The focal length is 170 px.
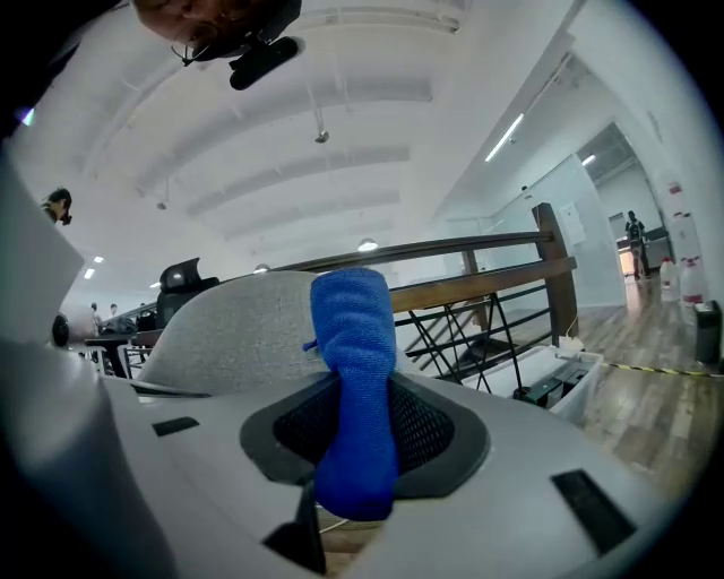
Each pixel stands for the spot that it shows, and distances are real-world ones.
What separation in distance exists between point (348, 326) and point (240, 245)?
6239mm

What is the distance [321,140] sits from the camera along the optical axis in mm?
1743

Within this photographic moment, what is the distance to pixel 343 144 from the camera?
8.532 feet

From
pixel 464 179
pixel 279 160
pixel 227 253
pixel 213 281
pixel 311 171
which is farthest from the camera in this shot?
pixel 227 253

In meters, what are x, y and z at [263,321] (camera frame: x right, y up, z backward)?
(-0.111, -0.037, -0.172)

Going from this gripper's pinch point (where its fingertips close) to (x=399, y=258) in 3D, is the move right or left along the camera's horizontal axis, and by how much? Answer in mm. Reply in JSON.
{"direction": "right", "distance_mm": 203}

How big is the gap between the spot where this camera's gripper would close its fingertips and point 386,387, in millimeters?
26

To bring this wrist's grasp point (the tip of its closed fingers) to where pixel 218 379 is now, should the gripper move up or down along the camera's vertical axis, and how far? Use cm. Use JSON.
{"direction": "down", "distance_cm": 5.4}

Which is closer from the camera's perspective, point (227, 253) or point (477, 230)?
point (477, 230)

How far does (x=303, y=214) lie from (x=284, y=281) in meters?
4.875

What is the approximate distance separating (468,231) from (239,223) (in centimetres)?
586.2

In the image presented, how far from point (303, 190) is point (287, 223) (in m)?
1.320

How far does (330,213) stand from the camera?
4.524m

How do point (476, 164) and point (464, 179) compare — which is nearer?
point (476, 164)

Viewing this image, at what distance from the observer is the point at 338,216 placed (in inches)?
185.26

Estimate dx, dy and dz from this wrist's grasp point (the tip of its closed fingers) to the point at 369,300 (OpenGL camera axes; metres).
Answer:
(0.011, 0.046, -0.001)

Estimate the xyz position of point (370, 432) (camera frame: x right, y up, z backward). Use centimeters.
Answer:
(0.4, -8.8, -8.6)

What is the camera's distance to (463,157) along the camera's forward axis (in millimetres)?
1638

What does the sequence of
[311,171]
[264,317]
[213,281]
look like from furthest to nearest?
1. [311,171]
2. [213,281]
3. [264,317]

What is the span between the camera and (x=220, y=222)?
11.747ft

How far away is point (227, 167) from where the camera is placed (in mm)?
2327

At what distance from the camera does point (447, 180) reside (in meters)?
2.148

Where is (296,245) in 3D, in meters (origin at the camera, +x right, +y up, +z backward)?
(-2.254, 1.456, -5.519)

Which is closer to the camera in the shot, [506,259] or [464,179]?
[464,179]

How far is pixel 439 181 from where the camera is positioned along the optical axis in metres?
2.364

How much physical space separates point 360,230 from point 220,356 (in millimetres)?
5612

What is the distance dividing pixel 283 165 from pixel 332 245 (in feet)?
10.520
